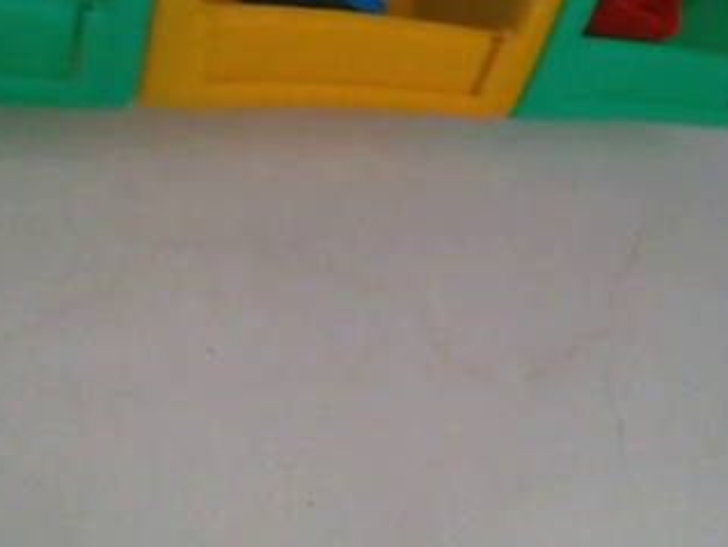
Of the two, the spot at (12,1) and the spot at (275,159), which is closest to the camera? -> spot at (12,1)
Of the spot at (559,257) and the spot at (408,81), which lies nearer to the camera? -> spot at (408,81)
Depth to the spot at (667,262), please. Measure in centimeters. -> 35.4
